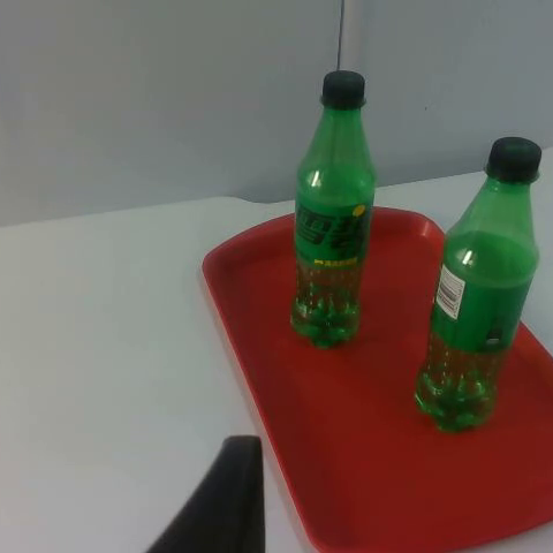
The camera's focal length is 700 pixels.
- If you stood in front of the camera facing into its lens, which hand would be on the side of the bottle at column 491, row 252: right or left?
[A] right
[B] left
- [B]
- Seen from the reverse side of a transparent slide of this photo, which side of the dark cap at column 342, row 92 is the bottle at column 491, row 252 on: left or right?
[A] right
[B] left
- [B]
- With pixel x increasing to the right, is the image centre's x minus the tray at column 378, row 480's x-coordinate positive or negative?
[A] positive
[B] negative
- [B]
- Counting pixel rows from the top of the image, which of the dark cap at column 342, row 92 or the bottle at column 491, row 252 has the lower row index?
[A] the dark cap
[B] the bottle
- [A]
- Taking image rows numbered from the bottom, is the row of the dark cap at column 342, row 92 minus the row of the bottle at column 491, row 252 negative or positive?
[A] positive
[B] negative
- [A]
